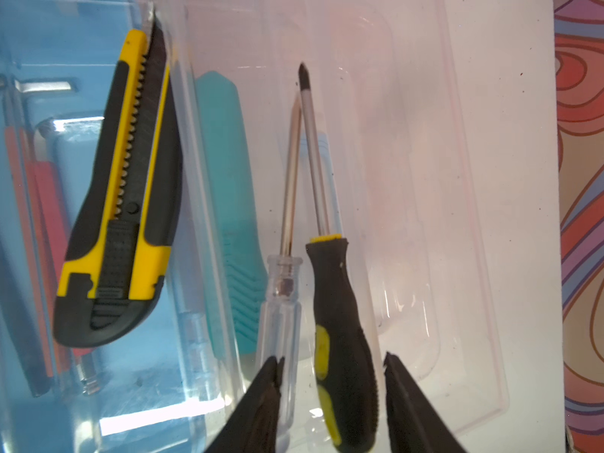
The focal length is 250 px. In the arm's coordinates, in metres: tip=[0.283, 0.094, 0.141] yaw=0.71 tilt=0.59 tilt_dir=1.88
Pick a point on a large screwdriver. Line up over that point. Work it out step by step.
Large screwdriver: pixel (343, 359)
Going straight down, the gripper lands at: (321, 362)
Offset right in the image ≈ 0.009 m
Offset up in the image ≈ 0.001 m
Image right, in the arm's axes = (cos(yaw), sin(yaw)) = (cos(0.71), sin(0.71)) = (0.758, 0.652)
Image up, in the arm's axes = (-sin(yaw), cos(yaw)) = (-0.652, 0.758)
Move = offset right · image right + offset up · image up = 0.009 · (0.758, 0.652) + 0.001 · (-0.652, 0.758) = (0.006, 0.007) m
Target = tip + move = (0.283, 0.094) + (0.006, 0.007) = (0.289, 0.101) m
Length of the move = √(0.006² + 0.007²) = 0.009 m
Lined up before moving (within 0.02 m)? 0.009 < 0.02, so yes
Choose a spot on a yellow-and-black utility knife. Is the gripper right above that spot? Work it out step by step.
Yellow-and-black utility knife: pixel (124, 227)
Going straight down, the gripper lands at: (321, 362)
Offset right in the image ≈ -0.084 m
Offset up in the image ≈ 0.053 m
Image right, in the arm's axes = (cos(yaw), sin(yaw)) = (cos(0.71), sin(0.71)) = (0.758, 0.652)
Image up, in the arm's axes = (-sin(yaw), cos(yaw)) = (-0.652, 0.758)
Move = offset right · image right + offset up · image up = -0.084 · (0.758, 0.652) + 0.053 · (-0.652, 0.758) = (-0.098, -0.015) m
Target = tip + move = (0.283, 0.094) + (-0.098, -0.015) = (0.185, 0.079) m
Length of the move = √((-0.098)² + (-0.015)²) = 0.099 m
Lined up (within 0.02 m)? 0.099 ≥ 0.02, so no
